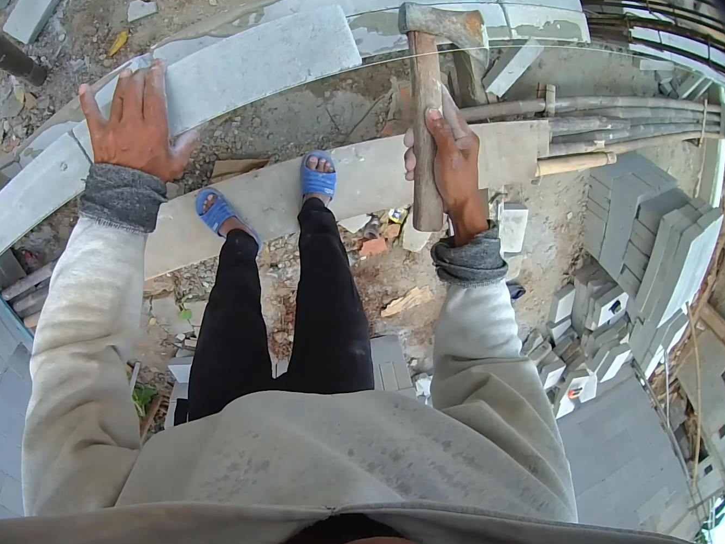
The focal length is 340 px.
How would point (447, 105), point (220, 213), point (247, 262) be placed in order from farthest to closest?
1. point (220, 213)
2. point (247, 262)
3. point (447, 105)

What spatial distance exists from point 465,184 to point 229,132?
46.27 inches

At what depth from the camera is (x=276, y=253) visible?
5.342ft

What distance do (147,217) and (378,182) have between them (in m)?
0.923

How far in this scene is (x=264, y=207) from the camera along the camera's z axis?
107.9 centimetres

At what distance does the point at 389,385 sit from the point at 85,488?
184.1cm

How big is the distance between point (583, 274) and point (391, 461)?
2543 mm

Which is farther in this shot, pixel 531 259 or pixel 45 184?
pixel 531 259

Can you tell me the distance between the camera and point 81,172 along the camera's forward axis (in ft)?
0.888

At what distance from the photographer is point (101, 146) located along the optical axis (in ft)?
0.742

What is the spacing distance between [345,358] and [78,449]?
44.8 cm

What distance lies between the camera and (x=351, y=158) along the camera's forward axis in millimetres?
1071

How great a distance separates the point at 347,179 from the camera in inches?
42.99

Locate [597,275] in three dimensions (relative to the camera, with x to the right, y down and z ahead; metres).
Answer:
(1.770, -0.017, 2.043)

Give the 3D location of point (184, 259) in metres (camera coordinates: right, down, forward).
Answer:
(-0.650, -0.056, 1.115)

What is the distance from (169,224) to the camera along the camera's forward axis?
3.462 ft

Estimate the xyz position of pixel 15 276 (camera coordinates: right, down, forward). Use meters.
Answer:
(-1.901, -0.030, 1.113)

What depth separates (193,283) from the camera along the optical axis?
63.15 inches

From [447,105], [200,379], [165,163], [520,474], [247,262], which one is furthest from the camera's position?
[247,262]

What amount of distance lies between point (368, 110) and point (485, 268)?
1.142m

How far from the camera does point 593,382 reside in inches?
96.34

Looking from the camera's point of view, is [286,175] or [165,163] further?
[286,175]
